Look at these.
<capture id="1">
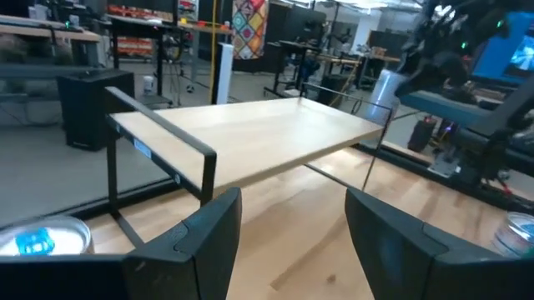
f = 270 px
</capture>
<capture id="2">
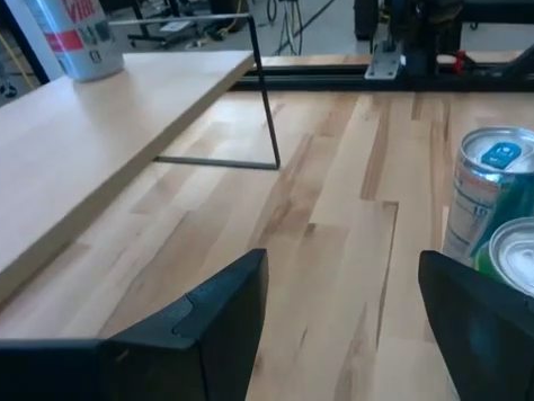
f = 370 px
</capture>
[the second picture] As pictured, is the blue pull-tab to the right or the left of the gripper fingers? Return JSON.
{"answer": "right"}

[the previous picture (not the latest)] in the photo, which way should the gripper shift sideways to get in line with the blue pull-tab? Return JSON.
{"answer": "left"}

